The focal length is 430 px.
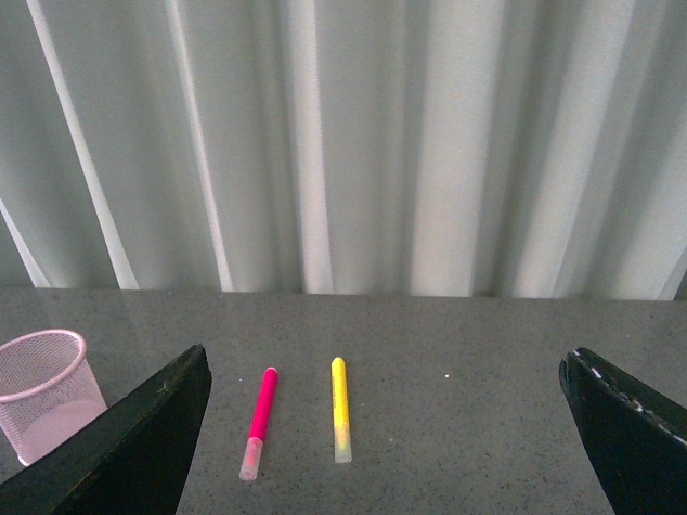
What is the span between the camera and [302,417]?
0.446m

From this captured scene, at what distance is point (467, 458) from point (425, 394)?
8.5 cm

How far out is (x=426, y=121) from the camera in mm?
536

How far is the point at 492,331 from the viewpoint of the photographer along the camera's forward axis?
1.872 feet

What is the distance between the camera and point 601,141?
0.522 meters

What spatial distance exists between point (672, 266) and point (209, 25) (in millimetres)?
677

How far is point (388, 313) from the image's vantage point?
61.0 centimetres

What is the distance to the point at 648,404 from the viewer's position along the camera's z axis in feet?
0.246

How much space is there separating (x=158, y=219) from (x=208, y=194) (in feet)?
0.387

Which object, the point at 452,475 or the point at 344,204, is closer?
the point at 452,475

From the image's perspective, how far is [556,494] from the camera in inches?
14.44

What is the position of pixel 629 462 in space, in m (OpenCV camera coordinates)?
(0.052, 0.038, 0.078)

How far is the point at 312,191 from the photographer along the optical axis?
0.572 meters

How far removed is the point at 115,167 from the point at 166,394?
585 mm

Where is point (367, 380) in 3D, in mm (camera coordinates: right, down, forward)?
(28, 140, 492)

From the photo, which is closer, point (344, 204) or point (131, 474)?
point (131, 474)
